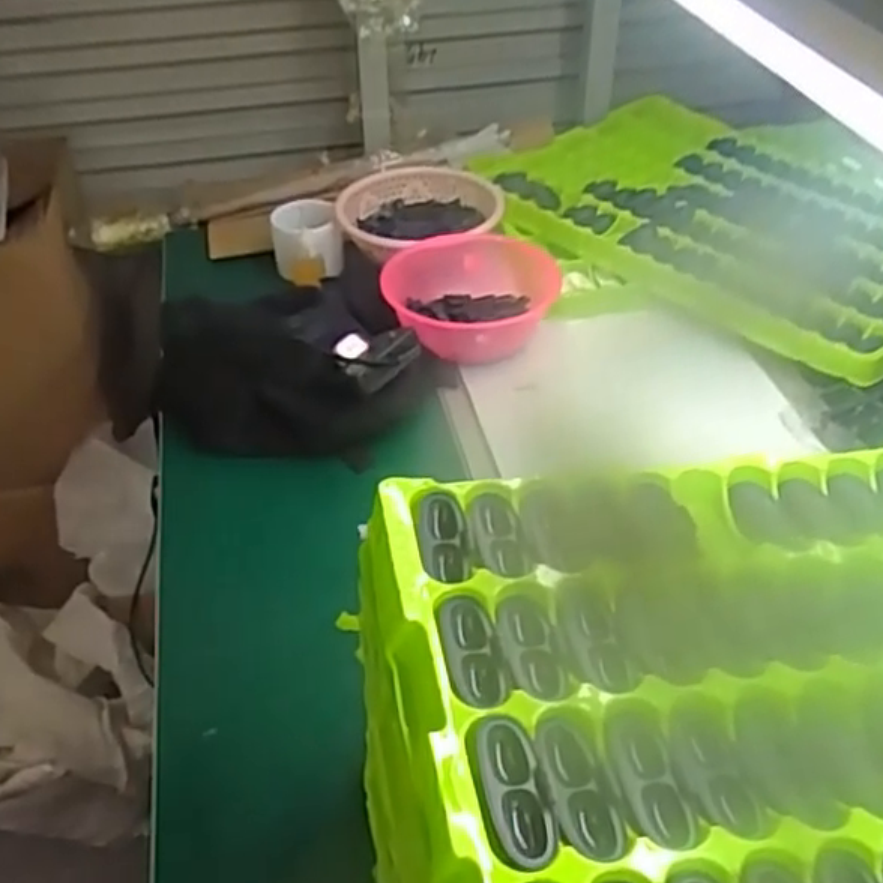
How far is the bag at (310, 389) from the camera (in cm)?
96.1
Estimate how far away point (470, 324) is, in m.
1.001
